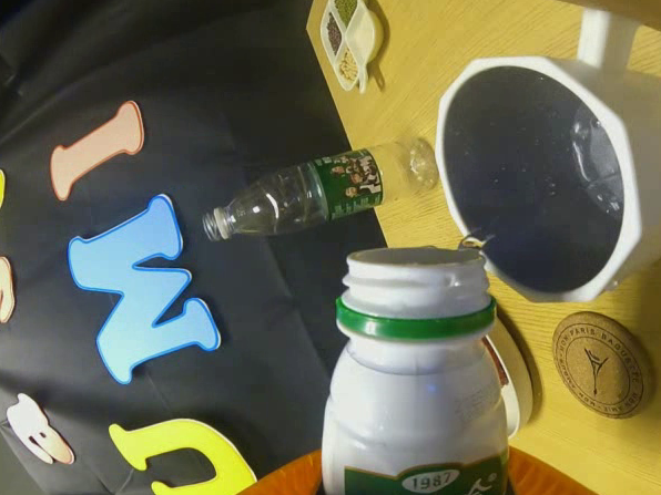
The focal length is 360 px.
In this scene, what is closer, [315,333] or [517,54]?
[517,54]

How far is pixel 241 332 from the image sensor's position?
0.630m

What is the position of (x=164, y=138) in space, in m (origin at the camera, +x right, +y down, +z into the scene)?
(-0.363, -0.271, 0.688)

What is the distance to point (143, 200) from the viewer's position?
0.669 m

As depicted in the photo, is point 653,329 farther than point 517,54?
No

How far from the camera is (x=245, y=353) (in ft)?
2.046

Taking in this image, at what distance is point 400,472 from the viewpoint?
0.074 meters

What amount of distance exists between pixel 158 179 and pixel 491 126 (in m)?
0.709

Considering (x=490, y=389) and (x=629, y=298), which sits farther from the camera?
(x=629, y=298)

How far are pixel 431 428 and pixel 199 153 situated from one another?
728mm

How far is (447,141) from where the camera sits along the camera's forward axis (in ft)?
0.366

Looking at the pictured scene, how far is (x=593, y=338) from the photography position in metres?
0.185

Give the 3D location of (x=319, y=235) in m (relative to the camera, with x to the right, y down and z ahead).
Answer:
(-0.020, -0.026, 0.656)

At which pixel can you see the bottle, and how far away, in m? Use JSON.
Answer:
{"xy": [416, 443], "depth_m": 0.075}

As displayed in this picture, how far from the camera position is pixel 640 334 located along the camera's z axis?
149 mm

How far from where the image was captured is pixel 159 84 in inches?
27.75

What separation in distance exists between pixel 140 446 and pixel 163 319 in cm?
32.9

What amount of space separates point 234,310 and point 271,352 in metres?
0.108
